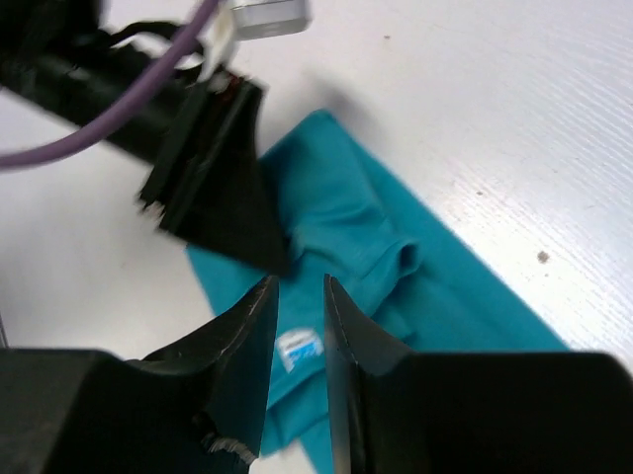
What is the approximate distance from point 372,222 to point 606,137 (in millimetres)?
149

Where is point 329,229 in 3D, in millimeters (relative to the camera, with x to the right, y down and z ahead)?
(9, -9, 259)

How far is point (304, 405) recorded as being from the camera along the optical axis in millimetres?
257

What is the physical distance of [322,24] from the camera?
0.344 m

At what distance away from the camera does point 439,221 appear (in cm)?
25.6

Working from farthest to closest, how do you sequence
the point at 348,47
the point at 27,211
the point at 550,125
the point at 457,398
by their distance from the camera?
the point at 27,211 → the point at 348,47 → the point at 550,125 → the point at 457,398

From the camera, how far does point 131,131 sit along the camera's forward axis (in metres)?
0.212

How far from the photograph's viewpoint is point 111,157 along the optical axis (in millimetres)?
445

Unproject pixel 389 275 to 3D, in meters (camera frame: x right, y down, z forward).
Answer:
(0.043, 0.019, 0.232)

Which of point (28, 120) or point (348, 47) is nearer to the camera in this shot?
point (348, 47)

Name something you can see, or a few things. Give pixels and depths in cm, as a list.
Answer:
- shirt (445, 286): 24.6 cm

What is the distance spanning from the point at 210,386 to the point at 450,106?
0.893 feet

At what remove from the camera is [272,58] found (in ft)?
1.188

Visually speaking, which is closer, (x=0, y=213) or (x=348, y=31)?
(x=348, y=31)

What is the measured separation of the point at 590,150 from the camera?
232mm

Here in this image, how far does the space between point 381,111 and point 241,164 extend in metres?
0.136

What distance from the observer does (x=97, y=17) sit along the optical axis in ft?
0.625

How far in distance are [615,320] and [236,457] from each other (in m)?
0.223
